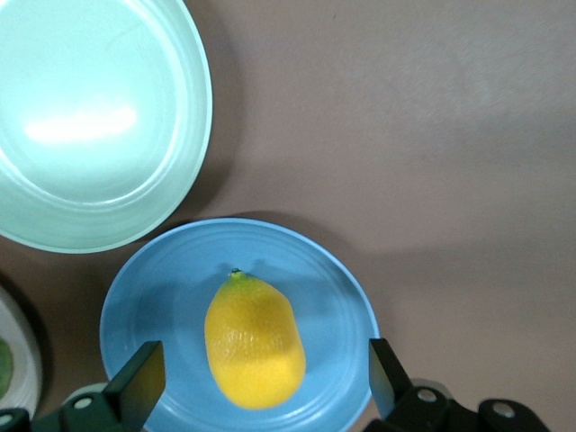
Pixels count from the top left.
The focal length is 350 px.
the lemon near <255, 350> depth value: 20 cm
range to the blue plate near <160, 294>: 25 cm
the lemon near <255, 350> max extent: 9 cm
the lemon near <255, 350> width, estimated: 6 cm
